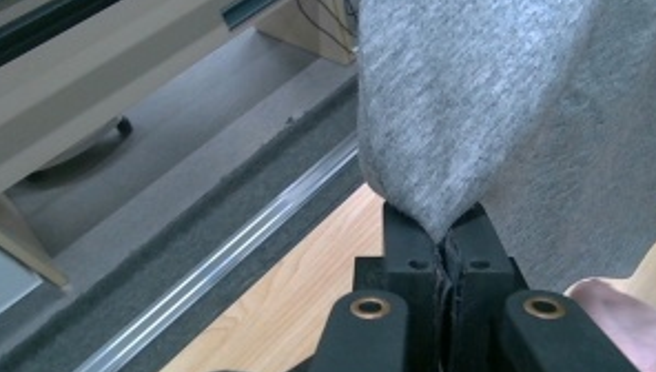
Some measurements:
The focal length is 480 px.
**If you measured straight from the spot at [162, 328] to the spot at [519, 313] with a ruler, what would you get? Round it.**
About 1.3 m.

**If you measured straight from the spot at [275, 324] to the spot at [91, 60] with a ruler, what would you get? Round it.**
About 1.0 m.

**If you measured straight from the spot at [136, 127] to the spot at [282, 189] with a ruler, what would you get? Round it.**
About 0.7 m.

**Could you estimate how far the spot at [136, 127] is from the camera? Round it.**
About 1.8 m.

